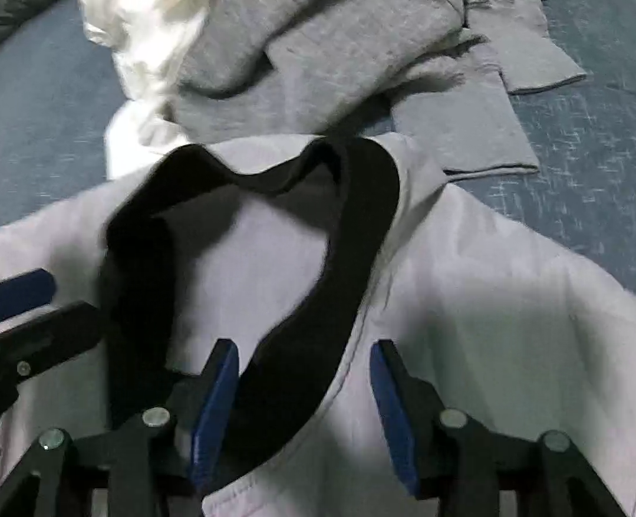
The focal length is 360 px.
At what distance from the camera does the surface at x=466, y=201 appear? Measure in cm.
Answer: It's 15.0 centimetres away.
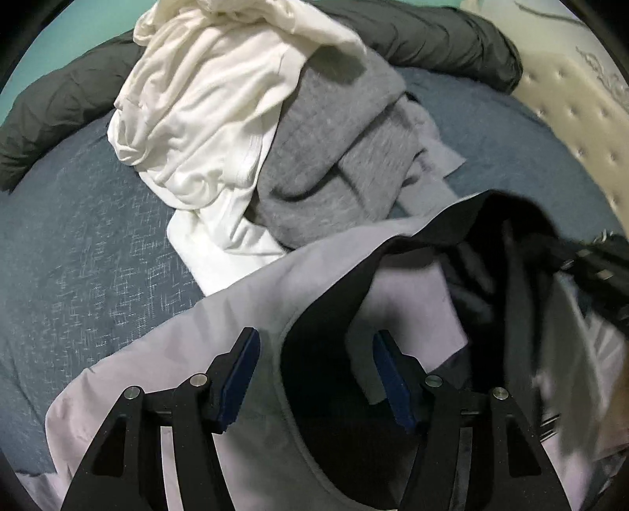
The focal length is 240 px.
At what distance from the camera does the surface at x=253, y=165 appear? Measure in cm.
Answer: It's 15.6 centimetres away.
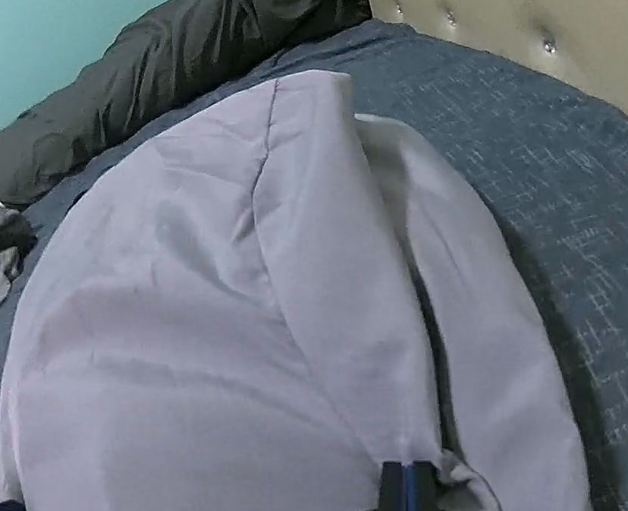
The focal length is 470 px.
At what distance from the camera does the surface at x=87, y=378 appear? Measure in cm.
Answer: It's 13.2 centimetres away.
